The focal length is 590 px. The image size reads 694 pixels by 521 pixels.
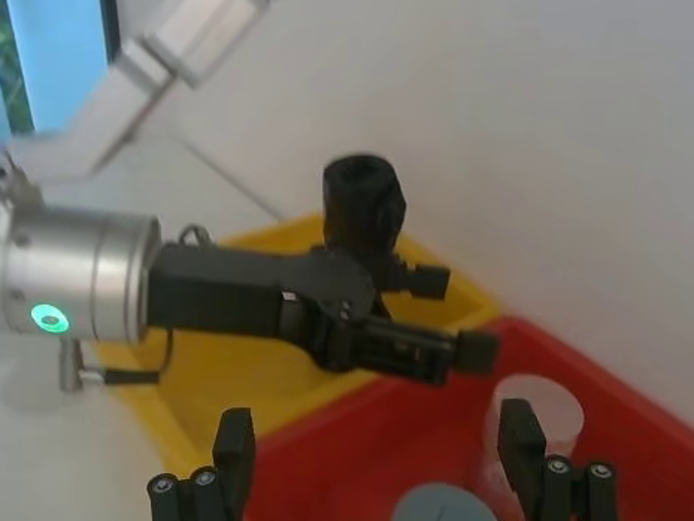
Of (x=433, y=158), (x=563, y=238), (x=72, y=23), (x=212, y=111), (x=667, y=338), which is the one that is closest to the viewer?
(x=667, y=338)

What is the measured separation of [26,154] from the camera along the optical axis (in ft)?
0.75

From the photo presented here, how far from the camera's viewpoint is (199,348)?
0.44m

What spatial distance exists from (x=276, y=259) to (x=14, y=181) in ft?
0.35

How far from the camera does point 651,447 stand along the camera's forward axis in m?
0.33

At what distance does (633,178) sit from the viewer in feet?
1.08

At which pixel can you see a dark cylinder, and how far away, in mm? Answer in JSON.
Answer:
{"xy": [364, 205], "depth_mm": 346}

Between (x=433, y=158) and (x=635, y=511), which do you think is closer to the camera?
(x=635, y=511)

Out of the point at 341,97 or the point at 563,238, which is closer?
the point at 563,238

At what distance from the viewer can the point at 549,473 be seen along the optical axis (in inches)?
5.67

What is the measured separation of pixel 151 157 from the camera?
699mm

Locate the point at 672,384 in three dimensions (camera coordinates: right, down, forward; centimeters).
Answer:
(19.4, 7.4, 34.3)

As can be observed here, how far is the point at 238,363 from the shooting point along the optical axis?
1.418 feet

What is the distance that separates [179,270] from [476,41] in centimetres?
25.6

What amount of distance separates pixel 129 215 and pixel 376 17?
28.1cm

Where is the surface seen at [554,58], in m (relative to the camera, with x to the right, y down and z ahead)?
(0.122, -0.118, 0.349)

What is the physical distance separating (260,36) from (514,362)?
38.7 centimetres

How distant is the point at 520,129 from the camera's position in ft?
1.25
